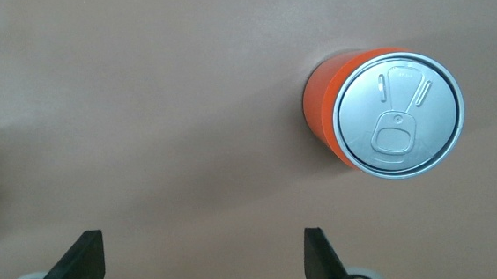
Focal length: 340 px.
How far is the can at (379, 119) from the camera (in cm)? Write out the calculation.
True span ≈ 16.3 cm
Endpoints: (362, 169), (404, 48)
Span in the image = √((404 - 362)² + (169 - 48)²) = 128 px
Depth = focal length × true span / span in the image = 340 × 16.3 / 128 = 43.3 cm
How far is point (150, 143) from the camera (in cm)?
67.6
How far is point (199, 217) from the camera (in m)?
0.69
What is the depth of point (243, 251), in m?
0.69
